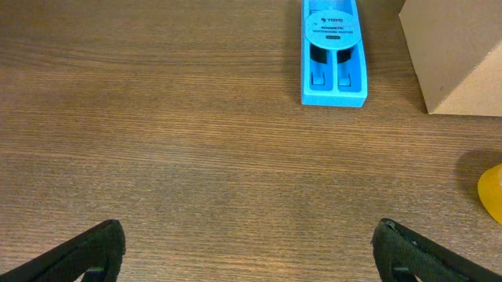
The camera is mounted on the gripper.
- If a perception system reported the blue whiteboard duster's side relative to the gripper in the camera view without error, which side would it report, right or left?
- right
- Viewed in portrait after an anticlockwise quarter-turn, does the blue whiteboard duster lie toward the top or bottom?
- top
